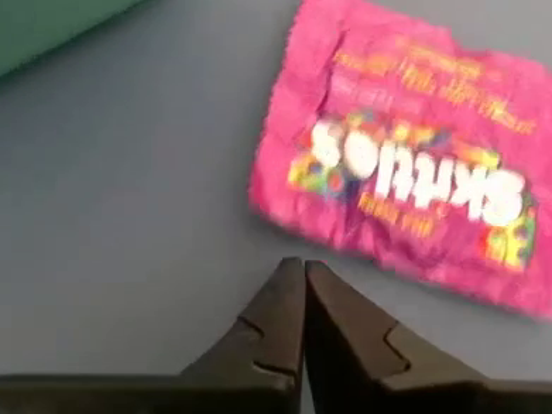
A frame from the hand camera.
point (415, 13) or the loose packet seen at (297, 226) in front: The loose packet seen at (297, 226).
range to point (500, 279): 4.4 inches.
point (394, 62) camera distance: 4.7 inches.
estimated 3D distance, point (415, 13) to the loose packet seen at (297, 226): 2.8 inches.
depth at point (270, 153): 4.3 inches.
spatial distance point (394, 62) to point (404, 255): 2.0 inches.
